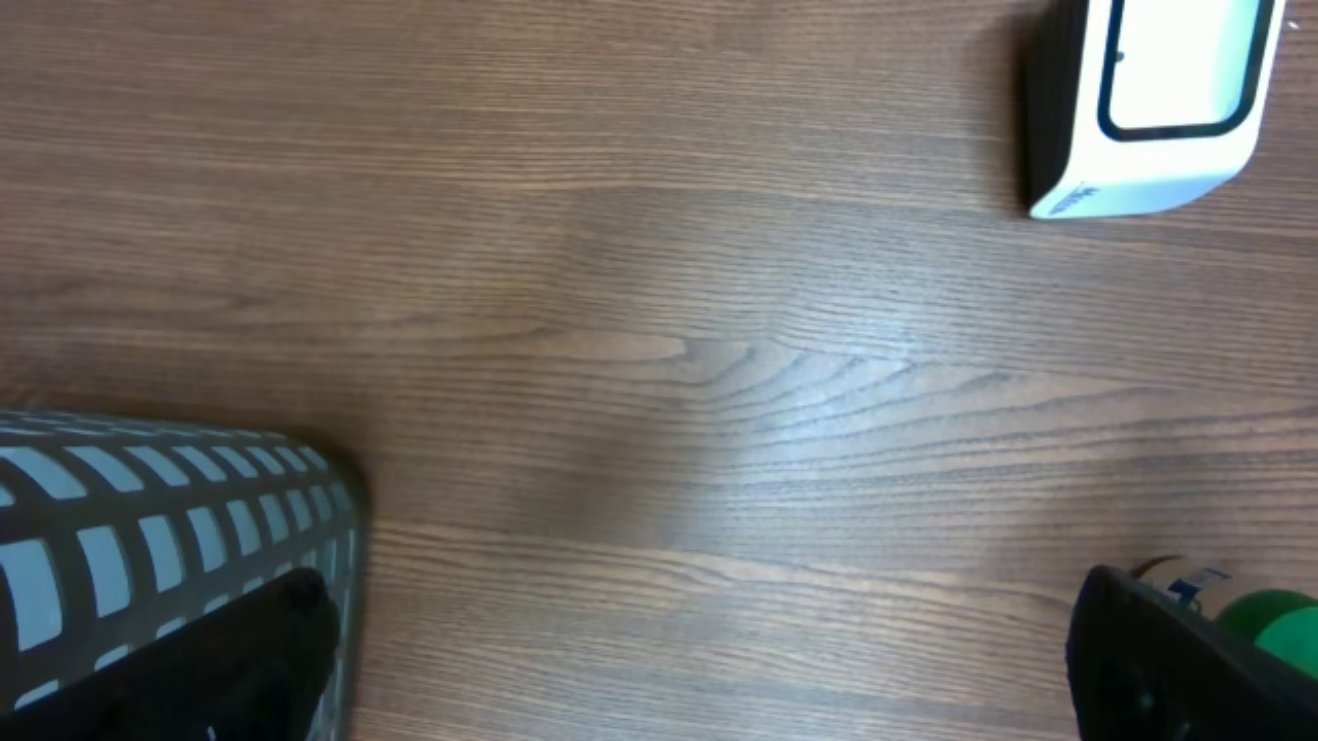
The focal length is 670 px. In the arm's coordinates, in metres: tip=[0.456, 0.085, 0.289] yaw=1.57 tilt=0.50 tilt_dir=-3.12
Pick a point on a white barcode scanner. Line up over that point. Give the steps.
White barcode scanner: at (1150, 68)
Where the gripper would land: (666, 453)
Error right in the image ≈ 0.225 m
Error up in the image ≈ 0.186 m
Image right, in the arm's axes = (cos(yaw), sin(yaw)) = (cos(1.57), sin(1.57)) = (0.001, 1.000)
Image up, in the arm's axes = (-sin(yaw), cos(yaw)) = (-1.000, 0.001)
Move = error right × image right + error up × image up = 0.225 × (0.001, 1.000) + 0.186 × (-1.000, 0.001) = (-0.186, 0.225) m
Target = tip + move = (0.456, 0.085) + (-0.186, 0.225) = (0.270, 0.310) m
Distance to move = √((-0.186)² + 0.225²) = 0.292 m
Lined up to begin with (within 0.02 m)? 0.292 ≥ 0.02, so no
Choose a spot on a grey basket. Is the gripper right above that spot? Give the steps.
Grey basket: at (161, 513)
Where the gripper would land: (666, 453)
Error right in the image ≈ -0.156 m
Error up in the image ≈ -0.006 m
Image right, in the arm's axes = (cos(yaw), sin(yaw)) = (cos(1.57), sin(1.57)) = (0.001, 1.000)
Image up, in the arm's axes = (-sin(yaw), cos(yaw)) = (-1.000, 0.001)
Move = error right × image right + error up × image up = -0.156 × (0.001, 1.000) + (-0.006) × (-1.000, 0.001) = (0.006, -0.156) m
Target = tip + move = (0.456, 0.085) + (0.006, -0.156) = (0.462, -0.071) m
Distance to move = √(0.006² + (-0.156)²) = 0.156 m
Lined up (within 0.02 m)? 0.156 ≥ 0.02, so no
